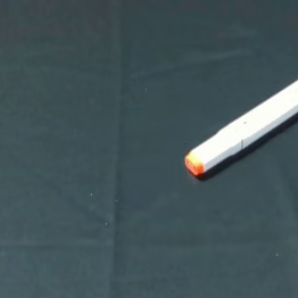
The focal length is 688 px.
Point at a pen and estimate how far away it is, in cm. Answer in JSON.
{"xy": [275, 110], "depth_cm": 44.8}
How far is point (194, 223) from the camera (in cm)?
41.6
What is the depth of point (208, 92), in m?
0.473
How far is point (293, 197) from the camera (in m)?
0.425
